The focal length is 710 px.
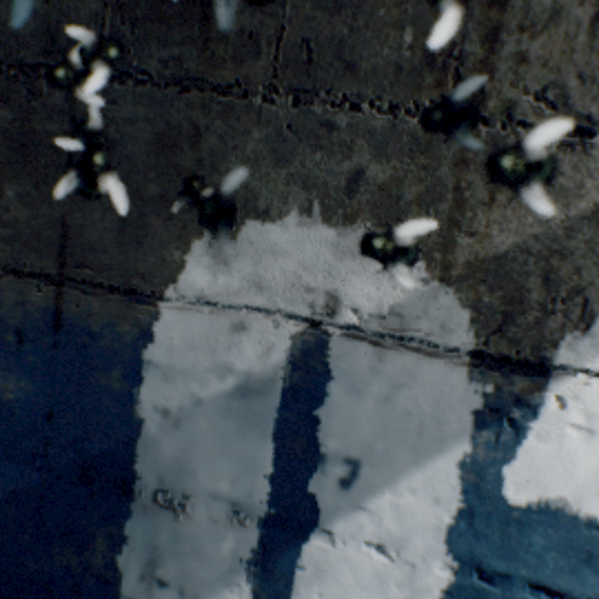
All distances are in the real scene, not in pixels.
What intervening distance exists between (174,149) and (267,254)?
0.74ft

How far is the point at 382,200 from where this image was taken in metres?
1.06

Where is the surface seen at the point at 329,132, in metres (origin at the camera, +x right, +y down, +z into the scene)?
(0.04, -0.25, 1.07)

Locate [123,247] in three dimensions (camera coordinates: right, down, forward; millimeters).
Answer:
(-292, -87, 1167)

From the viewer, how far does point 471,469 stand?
42.1 inches

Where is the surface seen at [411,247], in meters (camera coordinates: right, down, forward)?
(0.06, -0.03, 0.37)

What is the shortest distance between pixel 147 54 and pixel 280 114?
241 mm

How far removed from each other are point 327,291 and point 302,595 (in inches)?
19.6

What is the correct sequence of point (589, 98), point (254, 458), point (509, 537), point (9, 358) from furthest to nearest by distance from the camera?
point (9, 358) → point (254, 458) → point (509, 537) → point (589, 98)

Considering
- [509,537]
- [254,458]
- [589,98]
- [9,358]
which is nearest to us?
[589,98]

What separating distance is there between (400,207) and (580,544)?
1.83ft

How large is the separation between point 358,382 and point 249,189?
1.13ft

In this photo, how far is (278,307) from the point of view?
1115 mm

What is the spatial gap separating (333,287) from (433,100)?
31cm

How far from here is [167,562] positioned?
1208 millimetres

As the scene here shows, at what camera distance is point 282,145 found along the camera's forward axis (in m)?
1.09

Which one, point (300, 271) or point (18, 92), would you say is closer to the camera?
point (300, 271)

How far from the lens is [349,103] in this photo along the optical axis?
1.06 m

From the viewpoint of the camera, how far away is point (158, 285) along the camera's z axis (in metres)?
1.16

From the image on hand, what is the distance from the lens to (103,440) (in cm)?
121

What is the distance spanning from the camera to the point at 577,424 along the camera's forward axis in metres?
1.03

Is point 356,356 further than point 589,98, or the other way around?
point 356,356
